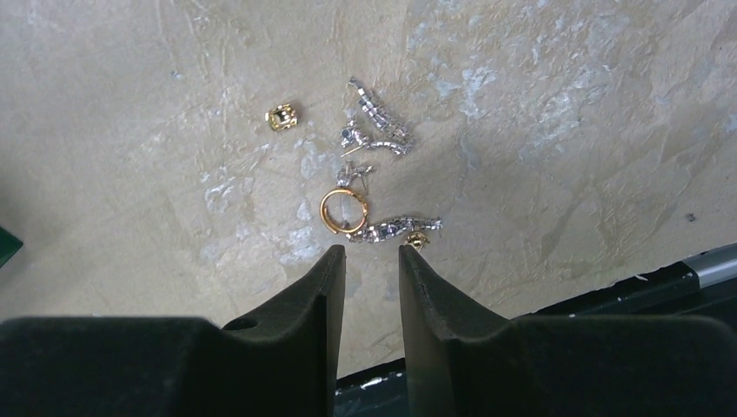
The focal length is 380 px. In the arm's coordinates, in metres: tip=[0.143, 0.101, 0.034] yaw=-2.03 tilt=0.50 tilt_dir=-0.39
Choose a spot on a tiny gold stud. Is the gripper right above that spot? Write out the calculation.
Tiny gold stud: pixel (282, 117)
Where the gripper would land: (374, 223)
Offset right in the picture ~ -0.036 m
Offset up in the picture ~ 0.049 m
Picture right, in the arm's axes = (cos(yaw), sin(yaw)) = (cos(-2.03), sin(-2.03)) = (-0.443, -0.896)
Picture up, in the arm's axes = (-sin(yaw), cos(yaw)) = (0.896, -0.443)
Move = offset right * picture right + offset up * picture up = -0.036 * (-0.443, -0.896) + 0.049 * (0.896, -0.443) = (0.060, 0.011) m
New position = tip + move = (0.143, 0.101) + (0.060, 0.011) = (0.203, 0.112) m
Distance to move = sqrt(0.060**2 + 0.011**2) = 0.061 m
Lined up (within 0.02 m)? 0.061 >= 0.02, so no
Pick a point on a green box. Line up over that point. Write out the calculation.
Green box: pixel (11, 243)
Where the gripper would land: (374, 223)
Offset right in the picture ~ -0.174 m
Offset up in the picture ~ -0.010 m
Picture right, in the arm's axes = (cos(yaw), sin(yaw)) = (cos(-2.03), sin(-2.03)) = (-0.443, -0.896)
Picture up, in the arm's axes = (-sin(yaw), cos(yaw)) = (0.896, -0.443)
Move = offset right * picture right + offset up * picture up = -0.174 * (-0.443, -0.896) + (-0.010) * (0.896, -0.443) = (0.068, 0.160) m
New position = tip + move = (0.143, 0.101) + (0.068, 0.160) = (0.211, 0.261) m
Distance to move = sqrt(0.068**2 + 0.160**2) = 0.174 m
Lined up before the move (within 0.02 m)? 0.174 >= 0.02, so no
